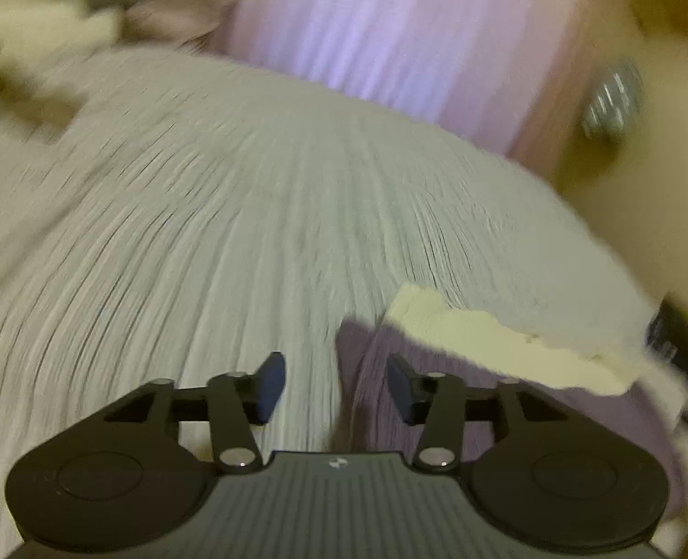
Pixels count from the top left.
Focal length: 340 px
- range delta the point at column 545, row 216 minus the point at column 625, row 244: -64 centimeters
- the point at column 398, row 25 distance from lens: 135 centimeters
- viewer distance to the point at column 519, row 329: 37 centimeters
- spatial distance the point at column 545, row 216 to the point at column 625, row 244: 127 centimeters
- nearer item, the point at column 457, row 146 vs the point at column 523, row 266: The point at column 523, row 266
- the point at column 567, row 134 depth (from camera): 167 centimeters
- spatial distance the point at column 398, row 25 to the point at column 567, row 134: 124 centimeters
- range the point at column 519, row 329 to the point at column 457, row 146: 89 centimeters
